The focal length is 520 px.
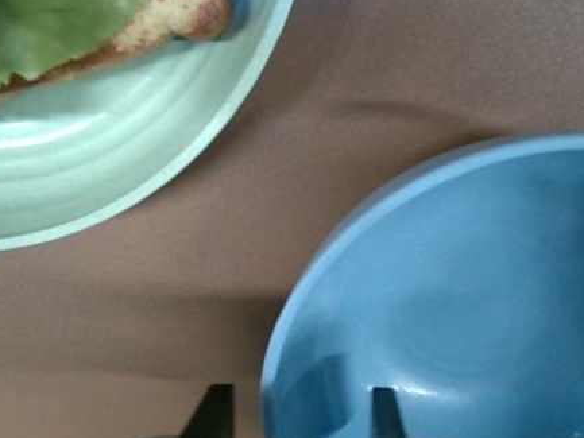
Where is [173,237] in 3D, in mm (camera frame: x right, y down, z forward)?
(-38, 6, 173)

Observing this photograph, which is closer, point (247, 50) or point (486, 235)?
point (247, 50)

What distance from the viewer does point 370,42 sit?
0.485 ft

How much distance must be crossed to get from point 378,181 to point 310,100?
3.2 centimetres

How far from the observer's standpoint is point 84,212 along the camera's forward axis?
0.143m

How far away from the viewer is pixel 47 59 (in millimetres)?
120

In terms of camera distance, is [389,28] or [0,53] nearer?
[0,53]

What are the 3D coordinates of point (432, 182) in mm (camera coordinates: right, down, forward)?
(28, -7, 102)

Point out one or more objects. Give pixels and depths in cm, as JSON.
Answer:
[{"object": "blue bowl", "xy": [530, 324], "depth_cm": 16.5}]

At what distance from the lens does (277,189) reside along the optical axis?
0.165 meters

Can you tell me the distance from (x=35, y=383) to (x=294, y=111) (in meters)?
0.139

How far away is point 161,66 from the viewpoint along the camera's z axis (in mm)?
147

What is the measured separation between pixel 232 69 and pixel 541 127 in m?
0.092

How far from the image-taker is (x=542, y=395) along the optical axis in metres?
0.167

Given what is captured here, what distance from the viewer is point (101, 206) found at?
141mm

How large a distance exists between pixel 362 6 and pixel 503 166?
6.0 cm

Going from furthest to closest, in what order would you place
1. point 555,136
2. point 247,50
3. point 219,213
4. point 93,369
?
point 93,369 → point 219,213 → point 247,50 → point 555,136

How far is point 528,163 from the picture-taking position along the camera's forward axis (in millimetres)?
141
